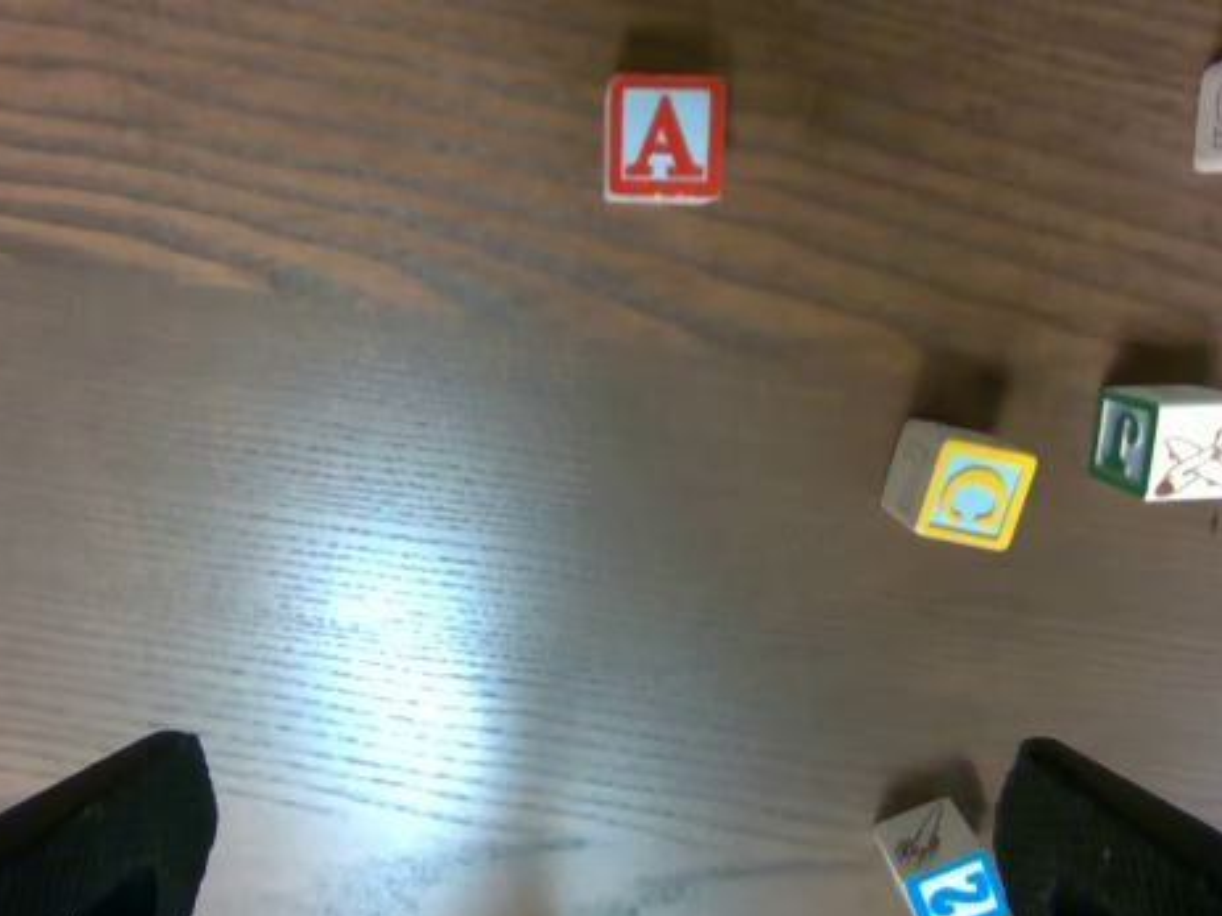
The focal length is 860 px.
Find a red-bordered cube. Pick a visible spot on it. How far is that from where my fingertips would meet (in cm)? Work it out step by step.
Where the fingertips would meet: pixel (589, 779), depth ≈ 9.5 cm
Red-bordered cube: pixel (663, 109), depth ≈ 21.8 cm
Ahead = object depth − fingertip depth = 21.8 − 9.5 = 12.3 cm
Right of the fingertips ≈ 1.8 cm
Down from the fingertips ≈ -12.7 cm
Total distance = √(ahead² + right² + down²) = √(12.3² + 1.8² + (-12.7)²) = 17.8 cm
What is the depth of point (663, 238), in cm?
25.6
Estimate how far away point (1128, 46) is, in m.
0.247
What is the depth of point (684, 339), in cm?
26.4
